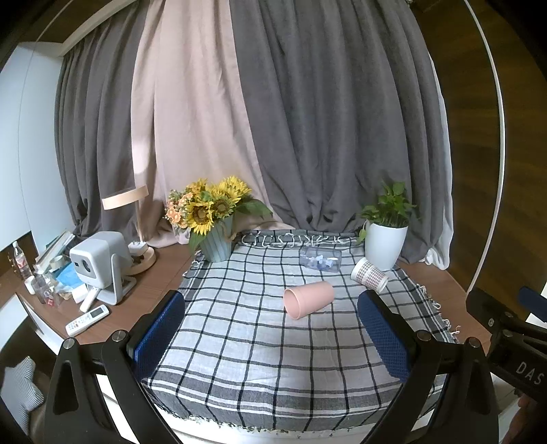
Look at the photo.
To centre the projector, which direction would be counterproductive to pan, left or right?
Options: left | right
right
If the projector slid into the white patterned cup at x=369, y=274, which way would the white patterned cup at x=369, y=274 get knocked from the camera's view, right or left?
Options: left | right
right
Seen through the front of a slide of this image, which side holds the white plant pot at x=385, y=242, left or right?
Options: right | left
right
Which vertical line of a 3x3 composition grid lies farther from the white plant pot at x=385, y=242: left or right?
Options: left | right
left
